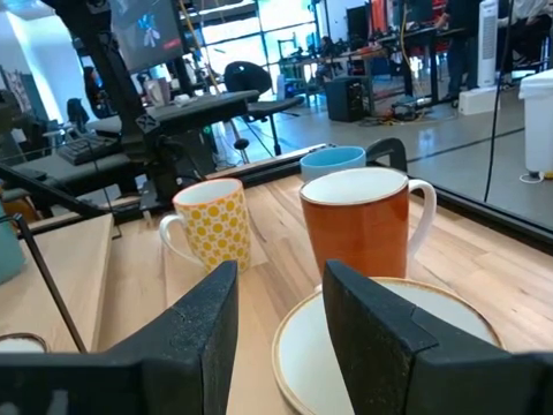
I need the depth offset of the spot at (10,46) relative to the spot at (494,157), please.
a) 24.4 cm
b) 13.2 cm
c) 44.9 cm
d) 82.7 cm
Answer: d
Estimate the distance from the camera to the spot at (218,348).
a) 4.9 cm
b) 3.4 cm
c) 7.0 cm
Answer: c
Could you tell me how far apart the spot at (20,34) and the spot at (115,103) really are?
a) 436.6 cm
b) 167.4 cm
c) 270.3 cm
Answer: a
